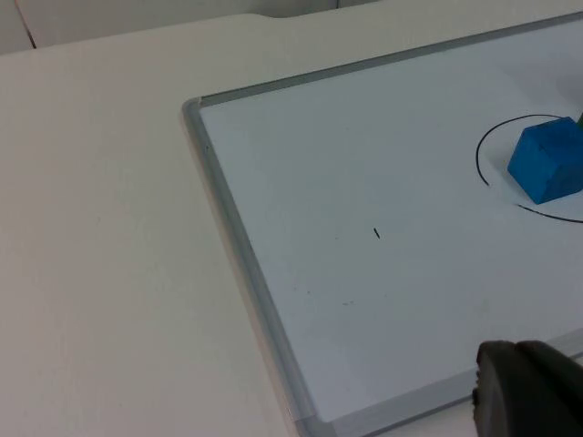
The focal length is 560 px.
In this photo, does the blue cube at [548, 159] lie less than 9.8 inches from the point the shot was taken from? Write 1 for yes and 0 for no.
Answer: 0
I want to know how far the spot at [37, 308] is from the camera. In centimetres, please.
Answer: 43.9 centimetres.
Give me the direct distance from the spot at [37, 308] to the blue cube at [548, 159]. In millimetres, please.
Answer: 432 millimetres.
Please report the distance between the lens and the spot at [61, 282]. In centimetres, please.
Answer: 45.4 centimetres.
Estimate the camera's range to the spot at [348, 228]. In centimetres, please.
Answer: 48.8 centimetres.
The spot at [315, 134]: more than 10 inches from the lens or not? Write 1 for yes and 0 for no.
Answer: 1
